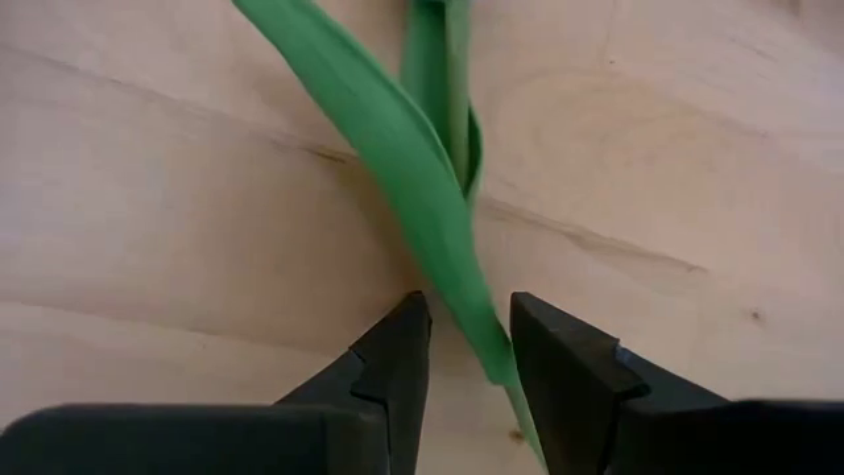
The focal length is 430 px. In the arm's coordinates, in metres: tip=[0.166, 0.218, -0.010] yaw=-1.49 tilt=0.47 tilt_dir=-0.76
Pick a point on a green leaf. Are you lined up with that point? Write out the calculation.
Green leaf: pixel (396, 145)
Spot straight below the gripper: (465, 316)
Gap right in the picture ≈ -0.021 m
Gap up in the picture ≈ 0.040 m
Picture right, in the arm's axes = (cos(yaw), sin(yaw)) = (cos(-1.49), sin(-1.49)) = (0.081, -0.997)
Picture up, in the arm's axes = (-sin(yaw), cos(yaw)) = (0.997, 0.081)
Move = gap right × picture right + gap up × picture up = -0.021 × (0.081, -0.997) + 0.040 × (0.997, 0.081) = (0.038, 0.024) m
Goal = tip + move = (0.166, 0.218) + (0.038, 0.024) = (0.204, 0.242) m
Length of the move = √(0.038² + 0.024²) = 0.045 m
Lined up (within 0.02 m)? 0.045 ≥ 0.02, so no
